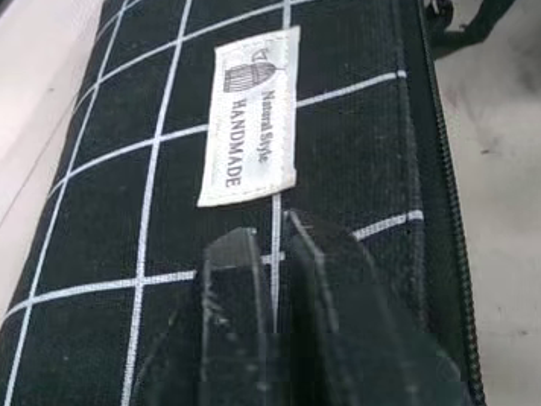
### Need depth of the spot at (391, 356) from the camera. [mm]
approx. 64 millimetres

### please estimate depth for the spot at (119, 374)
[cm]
approx. 13.3 centimetres

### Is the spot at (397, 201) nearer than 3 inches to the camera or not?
nope

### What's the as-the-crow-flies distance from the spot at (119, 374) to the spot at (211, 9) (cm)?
approx. 12.0 centimetres

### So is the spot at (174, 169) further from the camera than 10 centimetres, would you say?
yep

